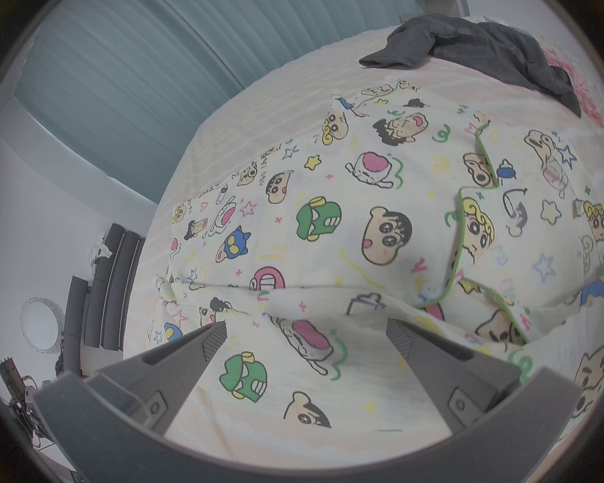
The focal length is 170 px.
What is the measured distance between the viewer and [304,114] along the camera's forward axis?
0.275m

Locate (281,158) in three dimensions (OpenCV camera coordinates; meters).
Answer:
(-0.030, -0.120, 0.233)

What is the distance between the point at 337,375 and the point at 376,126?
0.246 meters

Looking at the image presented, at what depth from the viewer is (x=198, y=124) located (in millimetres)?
1097

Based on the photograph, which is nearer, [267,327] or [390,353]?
[390,353]

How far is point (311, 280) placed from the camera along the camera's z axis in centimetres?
14.0

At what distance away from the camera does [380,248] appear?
124 mm

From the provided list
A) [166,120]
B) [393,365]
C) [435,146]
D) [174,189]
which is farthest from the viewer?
[166,120]

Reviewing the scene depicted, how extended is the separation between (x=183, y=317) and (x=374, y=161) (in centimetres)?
27.6

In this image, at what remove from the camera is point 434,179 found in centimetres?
12.1

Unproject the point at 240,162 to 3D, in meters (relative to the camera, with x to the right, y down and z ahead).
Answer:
(-0.120, -0.153, 0.305)

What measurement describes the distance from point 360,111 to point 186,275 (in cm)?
34.3

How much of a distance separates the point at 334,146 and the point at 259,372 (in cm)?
25.2

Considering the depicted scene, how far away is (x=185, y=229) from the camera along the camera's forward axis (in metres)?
0.295

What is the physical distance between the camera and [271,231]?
18.7 centimetres

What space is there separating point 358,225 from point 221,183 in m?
0.270

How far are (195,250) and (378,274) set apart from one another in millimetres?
264

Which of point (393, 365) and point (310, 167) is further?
point (310, 167)

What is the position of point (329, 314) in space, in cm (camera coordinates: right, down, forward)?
(1.9, 4.9, 10.9)

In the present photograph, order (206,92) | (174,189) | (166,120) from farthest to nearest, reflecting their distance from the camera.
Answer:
1. (166,120)
2. (206,92)
3. (174,189)

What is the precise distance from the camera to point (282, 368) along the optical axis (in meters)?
0.115

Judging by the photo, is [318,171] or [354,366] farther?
[318,171]

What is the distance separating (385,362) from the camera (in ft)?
0.280
